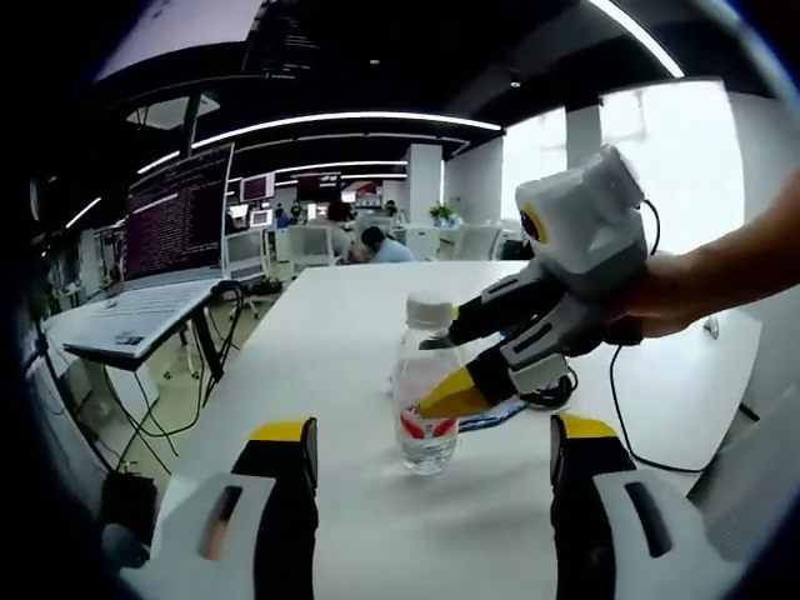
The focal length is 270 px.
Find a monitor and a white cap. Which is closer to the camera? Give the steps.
Monitor: pixel (259, 218), depth ≈ 282.3 cm
White cap: pixel (429, 311), depth ≈ 17.5 cm
Depths: 17.5 < 282.3
Answer: white cap
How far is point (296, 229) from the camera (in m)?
2.292
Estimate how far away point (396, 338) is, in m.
0.504
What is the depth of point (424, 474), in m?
0.225
